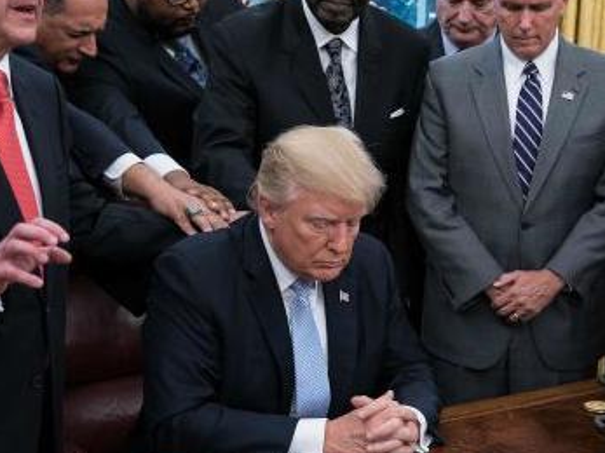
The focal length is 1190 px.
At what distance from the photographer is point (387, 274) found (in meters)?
2.74

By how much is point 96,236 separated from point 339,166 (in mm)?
597

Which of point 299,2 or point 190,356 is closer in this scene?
point 190,356

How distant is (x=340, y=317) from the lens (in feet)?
8.55

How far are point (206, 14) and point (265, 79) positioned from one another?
868 mm

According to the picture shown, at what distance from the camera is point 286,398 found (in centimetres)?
252

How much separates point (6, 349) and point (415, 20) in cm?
480

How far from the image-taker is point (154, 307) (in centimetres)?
254

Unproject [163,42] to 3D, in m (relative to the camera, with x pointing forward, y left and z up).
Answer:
(3.54, 0.41, 0.54)

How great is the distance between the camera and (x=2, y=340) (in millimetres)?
2245

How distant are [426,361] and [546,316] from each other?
626mm

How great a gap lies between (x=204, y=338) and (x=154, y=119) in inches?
45.5

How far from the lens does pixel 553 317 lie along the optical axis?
3245mm

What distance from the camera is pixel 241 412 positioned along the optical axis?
2346 millimetres

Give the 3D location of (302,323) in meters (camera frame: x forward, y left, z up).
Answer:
(2.57, 0.00, -0.21)

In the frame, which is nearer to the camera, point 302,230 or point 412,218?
point 302,230

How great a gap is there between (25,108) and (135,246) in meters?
0.48

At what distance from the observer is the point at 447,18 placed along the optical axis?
425cm

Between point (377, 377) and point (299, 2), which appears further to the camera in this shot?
point (299, 2)

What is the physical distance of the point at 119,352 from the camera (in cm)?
327

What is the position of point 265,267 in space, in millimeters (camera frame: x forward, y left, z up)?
(2540, 78, -88)
